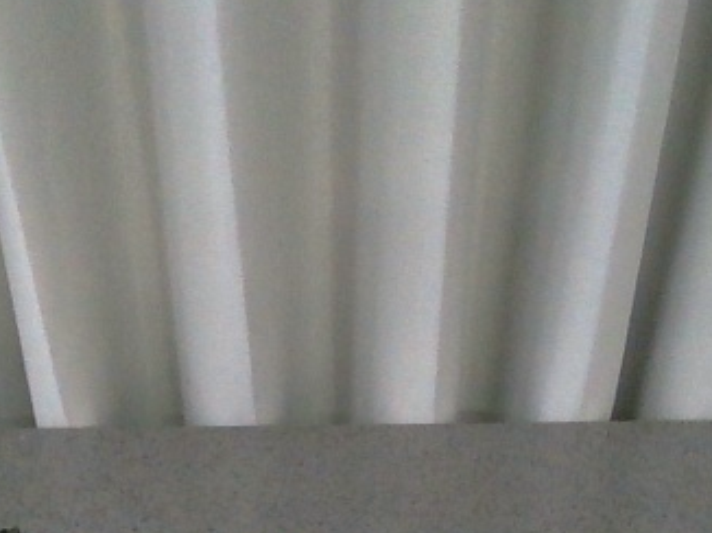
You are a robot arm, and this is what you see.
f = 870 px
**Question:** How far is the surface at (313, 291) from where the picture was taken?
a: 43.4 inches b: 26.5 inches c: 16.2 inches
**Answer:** b: 26.5 inches

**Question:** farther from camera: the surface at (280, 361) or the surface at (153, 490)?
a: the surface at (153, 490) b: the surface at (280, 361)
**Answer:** b: the surface at (280, 361)

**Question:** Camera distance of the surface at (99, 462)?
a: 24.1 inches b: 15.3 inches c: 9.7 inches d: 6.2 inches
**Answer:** a: 24.1 inches

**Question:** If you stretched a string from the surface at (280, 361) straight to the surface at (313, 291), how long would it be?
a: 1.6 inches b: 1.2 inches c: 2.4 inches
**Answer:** c: 2.4 inches

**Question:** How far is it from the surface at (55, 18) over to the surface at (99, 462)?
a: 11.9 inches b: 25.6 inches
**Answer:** a: 11.9 inches

